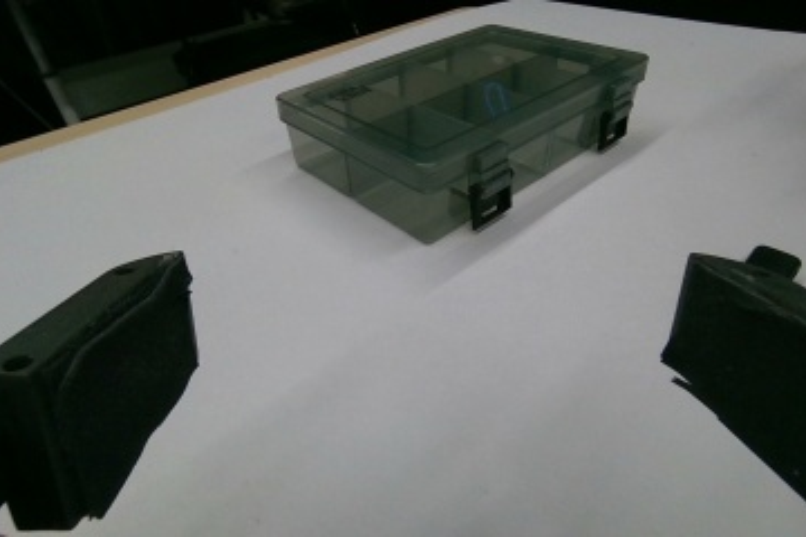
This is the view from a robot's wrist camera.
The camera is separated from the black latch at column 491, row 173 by 9.3 in.
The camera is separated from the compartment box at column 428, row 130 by 10.3 in.
